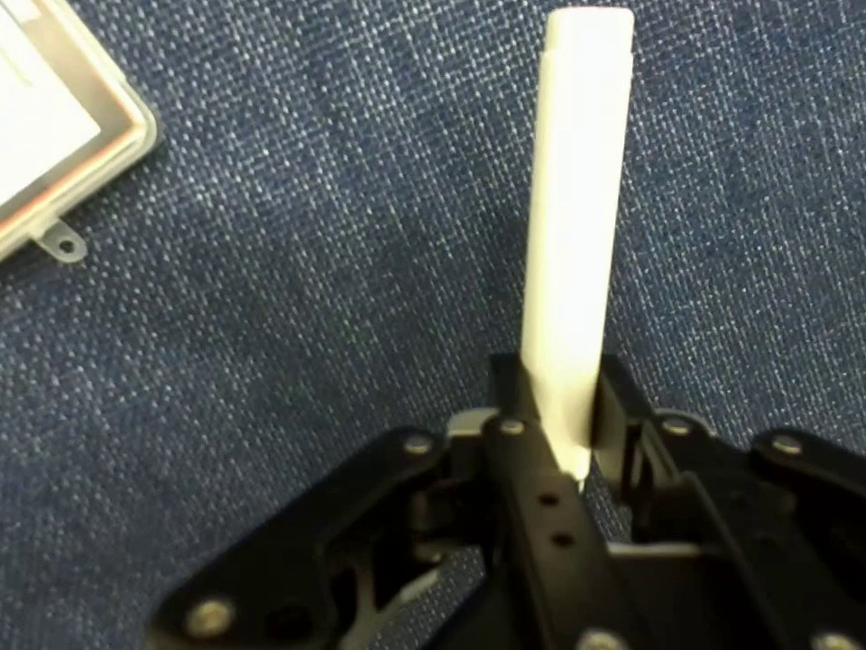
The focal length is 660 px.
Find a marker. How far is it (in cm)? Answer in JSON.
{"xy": [580, 207], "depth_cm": 14.2}
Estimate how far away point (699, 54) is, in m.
0.217
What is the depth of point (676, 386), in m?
0.246
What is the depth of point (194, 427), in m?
0.234
